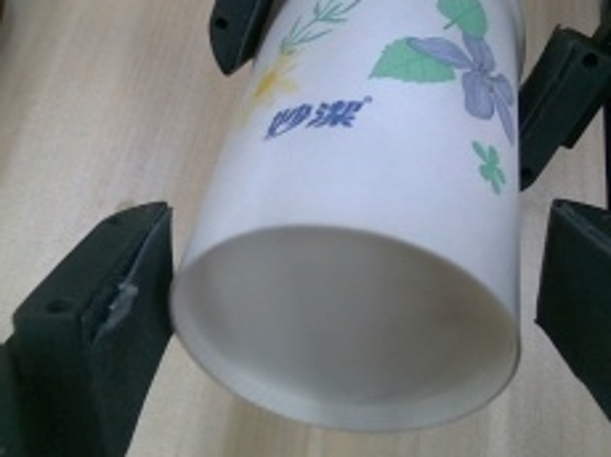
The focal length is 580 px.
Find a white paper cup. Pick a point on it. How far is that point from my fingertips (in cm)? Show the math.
Where the fingertips would meet: pixel (352, 240), depth ≈ 11.4 cm
White paper cup: pixel (344, 301), depth ≈ 8.6 cm
Forward = object depth − fingertip depth = 8.6 − 11.4 = -2.8 cm
Right of the fingertips ≈ -0.4 cm
Down from the fingertips ≈ 0.7 cm
Distance = √(forward² + right² + down²) = √((-2.8)² + (-0.4)² + 0.7²) = 2.9 cm
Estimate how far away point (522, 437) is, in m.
0.160
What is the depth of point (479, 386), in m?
0.091
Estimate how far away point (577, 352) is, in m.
0.088
